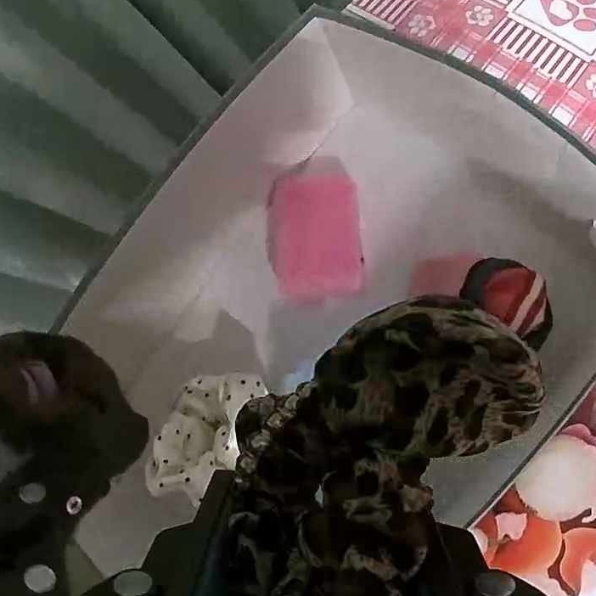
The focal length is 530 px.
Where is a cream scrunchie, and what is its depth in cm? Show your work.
Location: (194, 442)
Endpoints: (178, 490), (229, 373)
Apparent span = √((229 - 178)² + (490 - 373)²) = 128 px
Physical span ≈ 7.1 cm
Depth = focal length × physical span / apparent span = 530 × 7.1 / 128 = 29.4 cm
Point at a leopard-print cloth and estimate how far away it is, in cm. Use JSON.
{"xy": [430, 377], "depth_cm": 8.9}
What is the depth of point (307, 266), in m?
0.28
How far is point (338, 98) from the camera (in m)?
0.29
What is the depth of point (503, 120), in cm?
20.3
